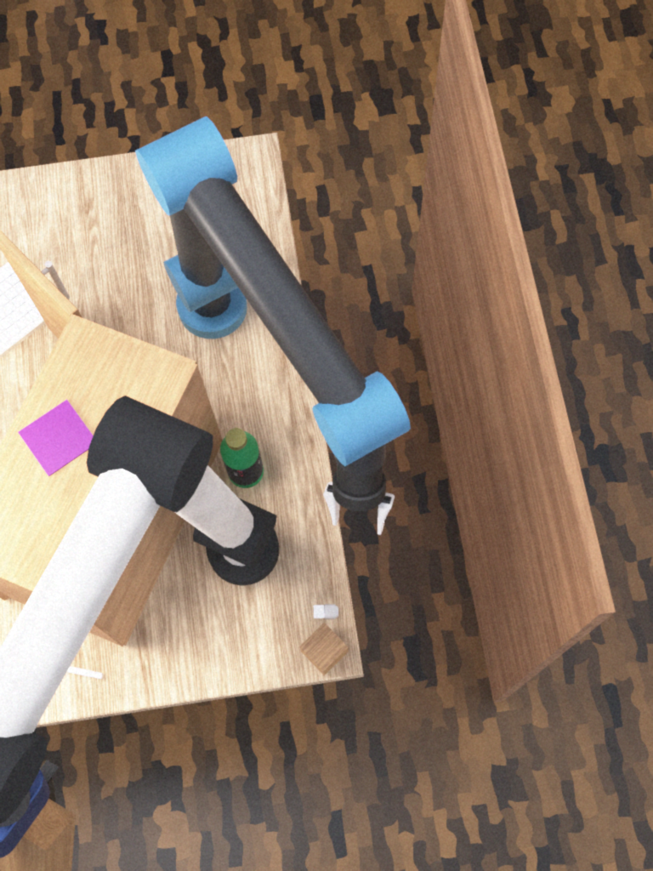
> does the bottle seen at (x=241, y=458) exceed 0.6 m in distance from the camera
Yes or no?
yes
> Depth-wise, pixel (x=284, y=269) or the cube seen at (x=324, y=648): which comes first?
Pixel (x=284, y=269) is closer to the camera.
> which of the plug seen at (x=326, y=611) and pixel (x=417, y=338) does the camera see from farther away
My answer is pixel (x=417, y=338).
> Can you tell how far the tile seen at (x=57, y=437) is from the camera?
I'd say 1.38 m.
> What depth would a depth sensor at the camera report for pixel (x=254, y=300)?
Its depth is about 1.31 m.
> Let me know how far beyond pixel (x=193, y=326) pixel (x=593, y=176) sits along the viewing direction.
Something like 0.94 m.
